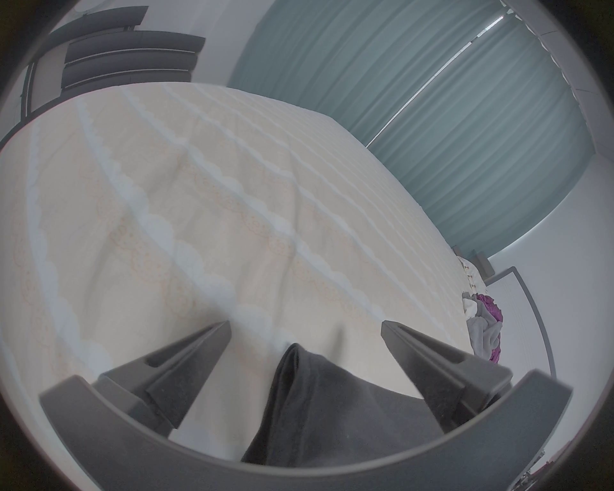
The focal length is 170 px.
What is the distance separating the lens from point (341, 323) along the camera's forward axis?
5.04 inches

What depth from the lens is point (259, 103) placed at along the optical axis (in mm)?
334

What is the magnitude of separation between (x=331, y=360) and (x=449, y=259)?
92.7cm

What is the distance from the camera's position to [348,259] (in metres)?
0.177

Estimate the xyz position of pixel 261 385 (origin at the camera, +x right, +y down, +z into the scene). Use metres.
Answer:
(-0.025, 0.078, 0.075)

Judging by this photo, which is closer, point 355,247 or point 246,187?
point 246,187

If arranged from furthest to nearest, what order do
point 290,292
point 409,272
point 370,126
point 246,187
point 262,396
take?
point 370,126
point 409,272
point 246,187
point 290,292
point 262,396

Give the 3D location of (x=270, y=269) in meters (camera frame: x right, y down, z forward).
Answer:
(-0.026, 0.017, 0.117)

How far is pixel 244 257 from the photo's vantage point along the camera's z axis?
0.364 feet

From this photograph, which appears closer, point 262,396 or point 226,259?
point 262,396

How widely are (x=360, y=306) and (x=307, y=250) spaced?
7.5 centimetres

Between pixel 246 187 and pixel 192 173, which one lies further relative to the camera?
pixel 246 187

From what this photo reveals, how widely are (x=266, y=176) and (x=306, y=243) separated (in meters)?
0.088

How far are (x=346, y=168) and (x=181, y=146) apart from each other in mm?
342

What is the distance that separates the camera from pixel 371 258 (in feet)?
0.683

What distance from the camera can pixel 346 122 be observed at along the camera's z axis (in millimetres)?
1167

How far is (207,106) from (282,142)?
0.465ft

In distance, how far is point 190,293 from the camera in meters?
0.079

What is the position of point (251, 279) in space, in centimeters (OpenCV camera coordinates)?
(-3.6, 2.2, 10.6)

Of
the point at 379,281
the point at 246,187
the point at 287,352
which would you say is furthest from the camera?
the point at 379,281

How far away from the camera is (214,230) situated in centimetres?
10.7

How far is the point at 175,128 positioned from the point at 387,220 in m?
0.390

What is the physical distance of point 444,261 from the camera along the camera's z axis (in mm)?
560
